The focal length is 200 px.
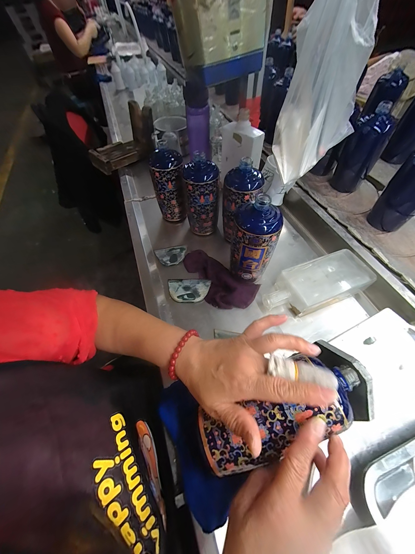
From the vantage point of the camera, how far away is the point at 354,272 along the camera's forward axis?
1.331 feet

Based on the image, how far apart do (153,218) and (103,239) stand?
0.993m

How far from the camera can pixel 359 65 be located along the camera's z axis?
30.2 cm

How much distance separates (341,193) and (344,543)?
27.06 inches

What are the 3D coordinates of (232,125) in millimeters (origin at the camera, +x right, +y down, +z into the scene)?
(64, -381, 504)

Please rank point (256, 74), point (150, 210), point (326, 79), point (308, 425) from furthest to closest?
point (150, 210), point (256, 74), point (326, 79), point (308, 425)

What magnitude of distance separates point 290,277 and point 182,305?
0.743ft

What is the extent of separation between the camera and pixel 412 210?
17.19 inches

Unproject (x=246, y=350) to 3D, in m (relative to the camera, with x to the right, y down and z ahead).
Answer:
(0.042, 0.080, 0.217)

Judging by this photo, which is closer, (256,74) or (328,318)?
(328,318)

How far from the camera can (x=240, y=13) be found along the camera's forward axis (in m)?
0.354

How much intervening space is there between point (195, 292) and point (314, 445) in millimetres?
301

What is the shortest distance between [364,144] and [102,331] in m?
0.699

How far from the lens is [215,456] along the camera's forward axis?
0.210 m

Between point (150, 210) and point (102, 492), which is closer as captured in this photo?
point (102, 492)

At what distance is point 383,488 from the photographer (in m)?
0.259

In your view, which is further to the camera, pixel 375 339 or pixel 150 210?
pixel 150 210

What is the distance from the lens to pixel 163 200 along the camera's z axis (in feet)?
1.673

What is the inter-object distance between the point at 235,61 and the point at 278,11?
1055 millimetres

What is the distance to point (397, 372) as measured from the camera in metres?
0.302

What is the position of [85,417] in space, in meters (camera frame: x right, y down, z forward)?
(-0.130, 0.150, 0.212)

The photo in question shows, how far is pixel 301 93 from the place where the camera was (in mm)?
317

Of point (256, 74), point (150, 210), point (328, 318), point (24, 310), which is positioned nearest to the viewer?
point (24, 310)
